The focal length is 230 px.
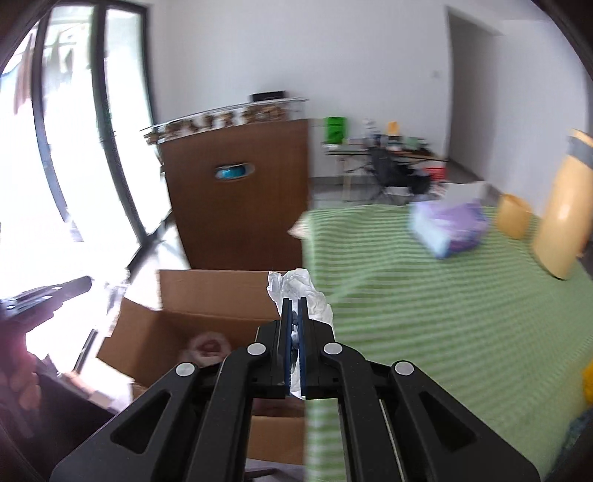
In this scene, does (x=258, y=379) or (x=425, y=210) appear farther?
(x=425, y=210)

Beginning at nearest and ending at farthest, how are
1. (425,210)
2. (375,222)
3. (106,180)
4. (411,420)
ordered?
(411,420), (425,210), (375,222), (106,180)

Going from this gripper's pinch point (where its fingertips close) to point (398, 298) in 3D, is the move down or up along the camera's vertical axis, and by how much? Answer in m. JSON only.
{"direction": "down", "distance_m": 0.034}

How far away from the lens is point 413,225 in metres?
0.383

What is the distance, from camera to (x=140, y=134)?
131.8 centimetres

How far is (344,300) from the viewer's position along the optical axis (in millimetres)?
281

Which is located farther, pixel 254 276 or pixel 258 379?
pixel 254 276

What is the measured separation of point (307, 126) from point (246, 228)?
0.299 m

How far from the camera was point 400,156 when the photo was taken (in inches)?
67.83

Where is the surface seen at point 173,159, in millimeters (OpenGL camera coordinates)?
(-317, 225, -501)

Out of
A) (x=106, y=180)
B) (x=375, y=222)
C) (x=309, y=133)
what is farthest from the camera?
(x=106, y=180)

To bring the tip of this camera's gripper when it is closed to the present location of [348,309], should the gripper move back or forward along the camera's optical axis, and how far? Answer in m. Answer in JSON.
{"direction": "forward", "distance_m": 0.142}

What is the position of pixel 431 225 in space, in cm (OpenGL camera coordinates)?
(22.7, 3.5, -33.2)

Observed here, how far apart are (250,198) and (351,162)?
72.06 inches

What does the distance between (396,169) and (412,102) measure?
4.259ft

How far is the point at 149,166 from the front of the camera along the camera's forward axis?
5.555 ft

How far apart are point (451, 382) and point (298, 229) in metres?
0.410

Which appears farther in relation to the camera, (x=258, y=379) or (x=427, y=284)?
(x=427, y=284)

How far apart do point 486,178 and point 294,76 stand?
3029 millimetres

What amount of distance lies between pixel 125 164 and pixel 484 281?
6.921ft

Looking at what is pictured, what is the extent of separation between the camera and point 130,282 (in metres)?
1.373

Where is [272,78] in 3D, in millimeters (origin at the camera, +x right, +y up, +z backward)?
(-222, 1600, -1747)

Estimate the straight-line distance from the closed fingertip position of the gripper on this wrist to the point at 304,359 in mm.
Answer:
52

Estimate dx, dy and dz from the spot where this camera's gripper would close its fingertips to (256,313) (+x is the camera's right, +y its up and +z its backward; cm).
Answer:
(-6.5, -7.5, -23.6)

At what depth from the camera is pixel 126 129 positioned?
1288mm

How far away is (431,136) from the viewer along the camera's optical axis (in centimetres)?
205.7

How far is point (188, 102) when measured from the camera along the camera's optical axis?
180.3 cm
